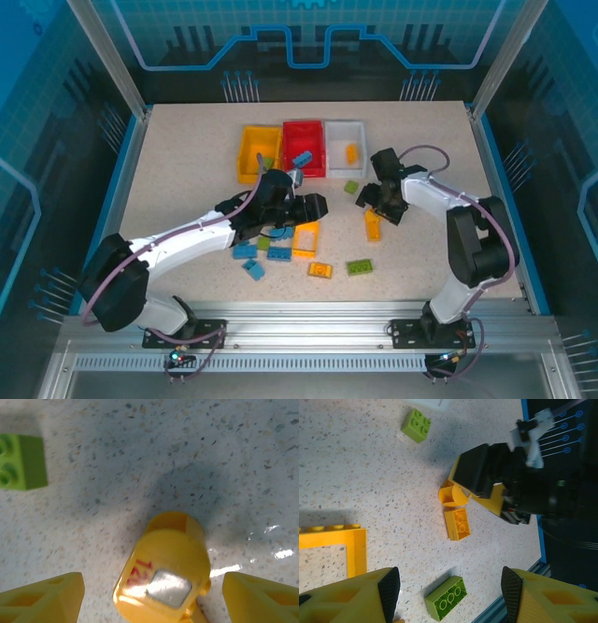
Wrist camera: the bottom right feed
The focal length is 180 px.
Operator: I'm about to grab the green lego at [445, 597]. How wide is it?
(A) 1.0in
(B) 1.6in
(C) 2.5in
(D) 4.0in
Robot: (B) 1.6in
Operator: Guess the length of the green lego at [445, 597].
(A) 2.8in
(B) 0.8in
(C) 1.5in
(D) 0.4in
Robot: (A) 2.8in
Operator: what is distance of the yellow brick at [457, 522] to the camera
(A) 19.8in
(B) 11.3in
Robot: (B) 11.3in
